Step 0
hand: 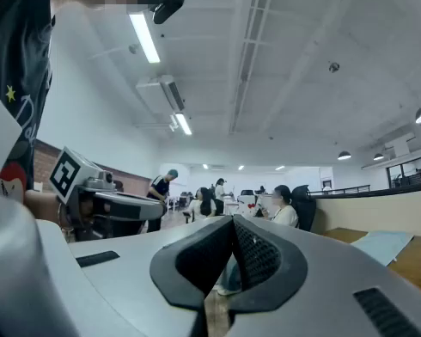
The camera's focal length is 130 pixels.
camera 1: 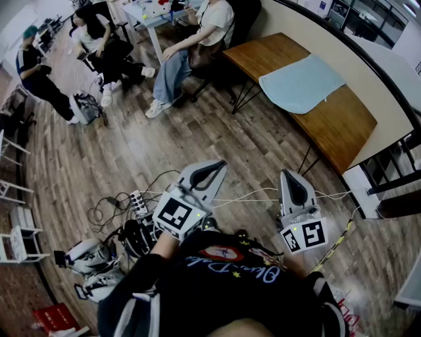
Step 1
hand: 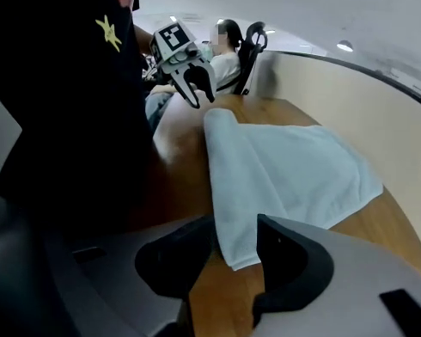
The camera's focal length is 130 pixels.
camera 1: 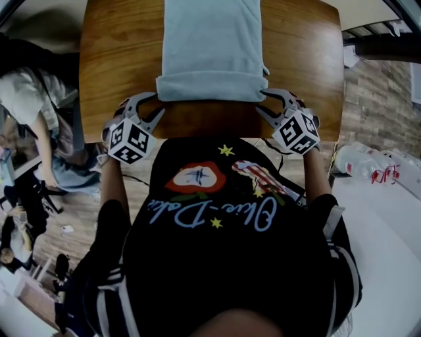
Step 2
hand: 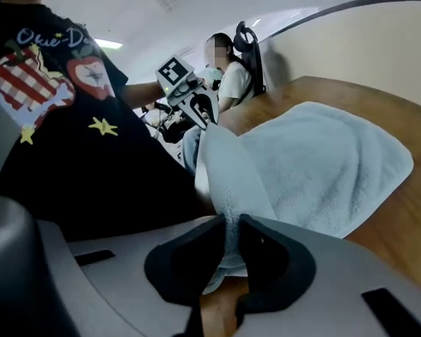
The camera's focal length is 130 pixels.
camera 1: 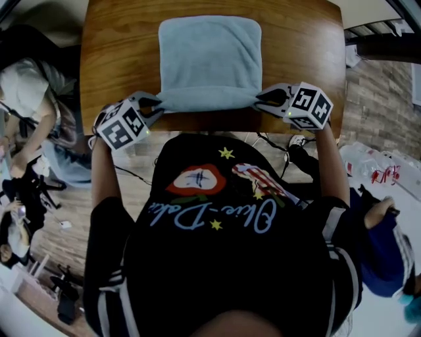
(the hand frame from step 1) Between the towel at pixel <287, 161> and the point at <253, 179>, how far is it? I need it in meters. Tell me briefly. Close to 0.11 meters.
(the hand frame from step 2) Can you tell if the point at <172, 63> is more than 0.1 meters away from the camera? yep
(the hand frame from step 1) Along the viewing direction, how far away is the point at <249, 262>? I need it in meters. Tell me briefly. Maybe 0.13 meters.
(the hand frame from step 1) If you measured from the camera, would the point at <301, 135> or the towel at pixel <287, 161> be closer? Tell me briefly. Closer: the towel at pixel <287, 161>
